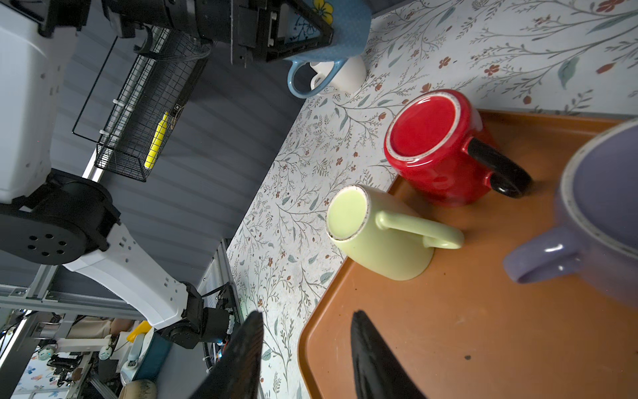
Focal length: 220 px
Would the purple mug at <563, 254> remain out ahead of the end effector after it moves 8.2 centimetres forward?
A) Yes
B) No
B
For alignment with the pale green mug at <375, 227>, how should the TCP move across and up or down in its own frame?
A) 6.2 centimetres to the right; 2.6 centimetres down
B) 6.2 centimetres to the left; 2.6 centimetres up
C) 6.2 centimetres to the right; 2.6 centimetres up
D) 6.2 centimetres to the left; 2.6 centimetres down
A
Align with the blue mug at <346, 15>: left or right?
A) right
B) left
A
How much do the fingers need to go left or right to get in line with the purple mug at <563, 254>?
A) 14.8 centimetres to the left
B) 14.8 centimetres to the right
B
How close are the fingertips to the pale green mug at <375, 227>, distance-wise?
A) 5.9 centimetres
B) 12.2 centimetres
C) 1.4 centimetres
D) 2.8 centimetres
B
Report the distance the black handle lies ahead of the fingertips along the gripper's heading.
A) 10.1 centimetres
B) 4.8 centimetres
A
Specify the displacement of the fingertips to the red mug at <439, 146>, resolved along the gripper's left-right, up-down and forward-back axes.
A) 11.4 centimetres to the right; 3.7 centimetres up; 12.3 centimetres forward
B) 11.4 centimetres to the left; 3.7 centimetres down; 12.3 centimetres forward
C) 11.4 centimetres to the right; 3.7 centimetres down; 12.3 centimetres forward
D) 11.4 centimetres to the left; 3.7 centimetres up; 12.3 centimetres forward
A
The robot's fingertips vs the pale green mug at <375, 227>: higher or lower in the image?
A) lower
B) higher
A
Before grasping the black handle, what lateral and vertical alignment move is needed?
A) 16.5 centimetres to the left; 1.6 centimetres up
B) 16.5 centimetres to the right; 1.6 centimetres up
B
